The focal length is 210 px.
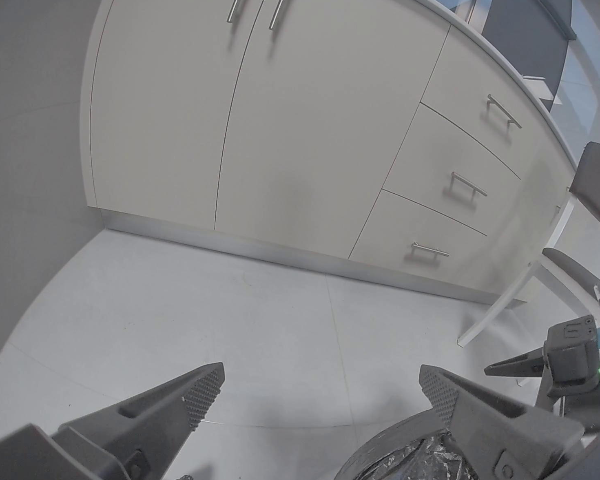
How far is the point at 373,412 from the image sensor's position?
0.330 meters

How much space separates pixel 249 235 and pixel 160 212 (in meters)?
0.247

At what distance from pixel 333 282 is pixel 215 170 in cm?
47.3

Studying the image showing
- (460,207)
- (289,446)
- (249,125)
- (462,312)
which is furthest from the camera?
(462,312)

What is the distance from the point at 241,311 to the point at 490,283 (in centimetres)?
97.6

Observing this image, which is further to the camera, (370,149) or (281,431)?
(370,149)

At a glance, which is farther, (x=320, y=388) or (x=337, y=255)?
(x=337, y=255)

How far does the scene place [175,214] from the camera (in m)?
0.510

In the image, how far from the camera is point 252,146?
44.0 centimetres

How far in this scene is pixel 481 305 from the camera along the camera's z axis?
2.673 feet

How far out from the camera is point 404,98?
384mm

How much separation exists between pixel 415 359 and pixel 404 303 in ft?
0.771

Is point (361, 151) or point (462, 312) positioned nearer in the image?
point (361, 151)

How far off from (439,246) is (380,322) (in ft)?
1.004

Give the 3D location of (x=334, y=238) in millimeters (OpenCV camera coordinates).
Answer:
(93, -5, 564)

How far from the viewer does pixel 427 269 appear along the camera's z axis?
2.058ft

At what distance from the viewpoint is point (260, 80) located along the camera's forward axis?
37.1cm

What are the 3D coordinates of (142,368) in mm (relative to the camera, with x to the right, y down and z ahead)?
(-297, 225, 296)

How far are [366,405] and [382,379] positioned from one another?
0.280 ft

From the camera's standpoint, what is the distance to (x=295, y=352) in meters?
0.423

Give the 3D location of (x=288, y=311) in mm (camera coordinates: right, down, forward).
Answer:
(-32, 181, 518)

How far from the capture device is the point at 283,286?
594mm

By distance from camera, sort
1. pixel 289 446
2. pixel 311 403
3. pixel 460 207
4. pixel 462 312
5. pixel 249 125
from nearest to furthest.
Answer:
pixel 289 446, pixel 311 403, pixel 249 125, pixel 460 207, pixel 462 312
